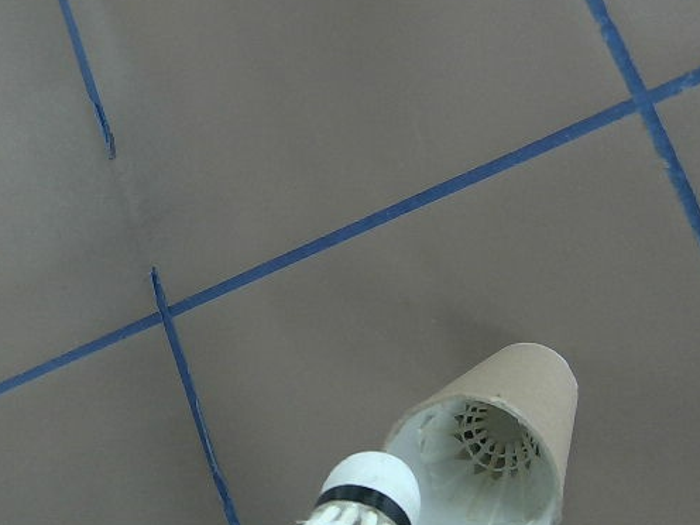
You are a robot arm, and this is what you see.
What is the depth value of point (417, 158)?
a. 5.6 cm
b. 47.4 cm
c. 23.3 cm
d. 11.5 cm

b

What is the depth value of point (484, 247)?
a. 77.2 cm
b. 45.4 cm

b

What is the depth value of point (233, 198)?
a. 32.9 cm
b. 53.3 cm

b

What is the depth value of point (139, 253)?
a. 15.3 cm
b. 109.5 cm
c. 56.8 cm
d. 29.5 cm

c

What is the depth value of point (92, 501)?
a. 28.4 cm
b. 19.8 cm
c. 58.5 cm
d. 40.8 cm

c

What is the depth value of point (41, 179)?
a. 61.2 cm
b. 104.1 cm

a

